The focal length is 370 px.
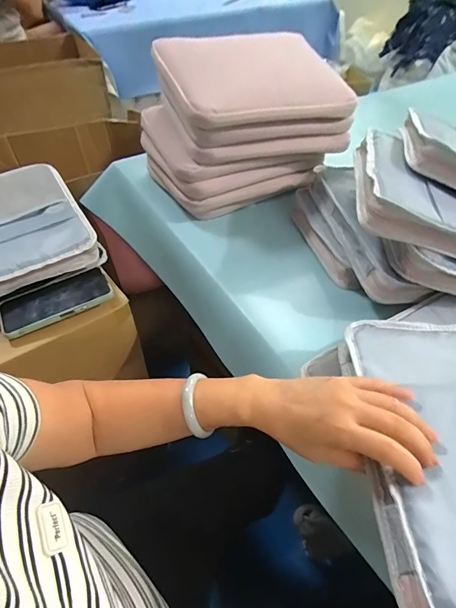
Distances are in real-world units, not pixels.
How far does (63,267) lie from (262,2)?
2.03m

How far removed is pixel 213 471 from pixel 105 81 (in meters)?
1.46

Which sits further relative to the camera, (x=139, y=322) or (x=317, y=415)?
(x=139, y=322)

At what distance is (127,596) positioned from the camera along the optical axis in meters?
0.32

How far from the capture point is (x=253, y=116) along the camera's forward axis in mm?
590

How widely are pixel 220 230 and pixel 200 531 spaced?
491 mm

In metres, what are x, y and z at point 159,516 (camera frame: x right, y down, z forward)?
(-0.103, 0.322, 0.520)

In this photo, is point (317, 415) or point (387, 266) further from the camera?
point (387, 266)

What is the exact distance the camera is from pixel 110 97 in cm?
152.6

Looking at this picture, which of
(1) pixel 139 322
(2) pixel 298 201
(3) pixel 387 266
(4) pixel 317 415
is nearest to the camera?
(4) pixel 317 415

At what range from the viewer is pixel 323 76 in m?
0.80

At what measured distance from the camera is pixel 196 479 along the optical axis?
1.910 feet

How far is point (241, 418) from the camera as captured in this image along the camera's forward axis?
13.70 inches

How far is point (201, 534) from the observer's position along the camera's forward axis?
1.778 ft

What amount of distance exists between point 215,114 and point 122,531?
0.58 meters

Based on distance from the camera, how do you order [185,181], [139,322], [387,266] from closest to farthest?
[387,266]
[185,181]
[139,322]

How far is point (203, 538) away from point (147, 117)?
706 millimetres

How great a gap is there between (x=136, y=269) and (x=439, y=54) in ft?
7.54

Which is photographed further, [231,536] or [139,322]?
[139,322]

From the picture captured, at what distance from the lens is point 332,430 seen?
0.30 meters

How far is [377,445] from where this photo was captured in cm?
28.5

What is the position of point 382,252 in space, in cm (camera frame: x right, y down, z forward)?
(20.3, -6.3, 51.0)

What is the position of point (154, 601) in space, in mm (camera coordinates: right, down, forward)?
(-77, 312, 348)
